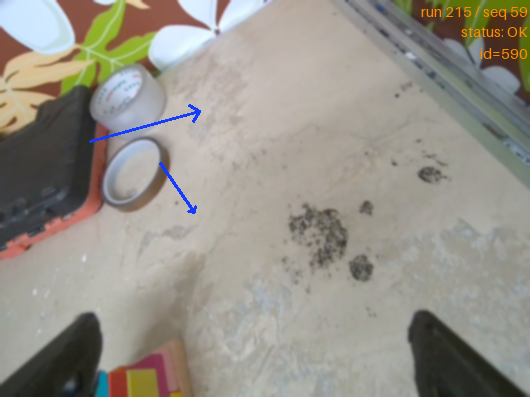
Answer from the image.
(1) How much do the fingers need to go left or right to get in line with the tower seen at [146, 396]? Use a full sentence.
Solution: The off-center distance of the tower seen at [146, 396] from the gripper centerline is 0.069 metres to the left.
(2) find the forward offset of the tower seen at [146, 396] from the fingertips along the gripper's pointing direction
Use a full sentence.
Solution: Moving straight along its axis, the tool tip reaches the level of the tower seen at [146, 396] after 0.056 metres.
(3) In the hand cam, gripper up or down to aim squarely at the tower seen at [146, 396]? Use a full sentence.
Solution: To point straight at the tower seen at [146, 396], the robot's hand shifts in its camera picture down.
